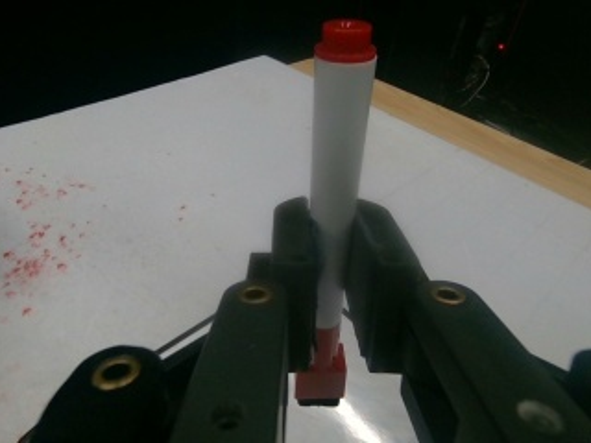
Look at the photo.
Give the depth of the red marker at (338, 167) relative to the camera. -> 0.084 meters
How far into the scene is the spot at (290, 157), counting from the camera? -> 0.331 meters
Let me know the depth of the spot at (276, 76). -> 0.452 meters
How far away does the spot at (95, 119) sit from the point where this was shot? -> 0.365 meters
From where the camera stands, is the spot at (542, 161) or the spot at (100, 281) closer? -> the spot at (100, 281)
